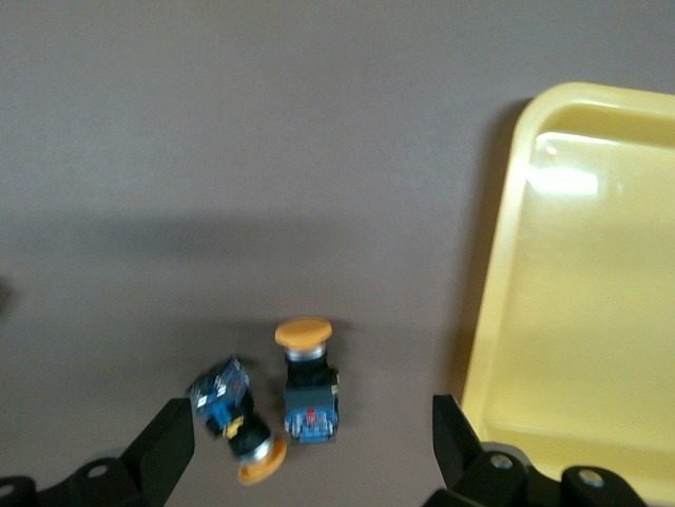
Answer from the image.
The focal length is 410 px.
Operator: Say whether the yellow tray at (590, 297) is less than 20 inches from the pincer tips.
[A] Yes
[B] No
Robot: [A] Yes
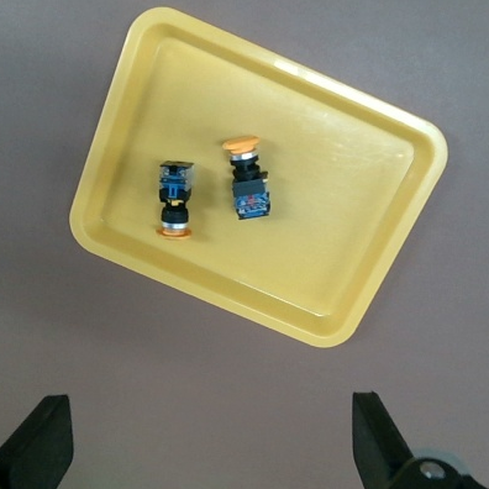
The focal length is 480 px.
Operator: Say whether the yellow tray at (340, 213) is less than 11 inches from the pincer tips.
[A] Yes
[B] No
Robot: [B] No
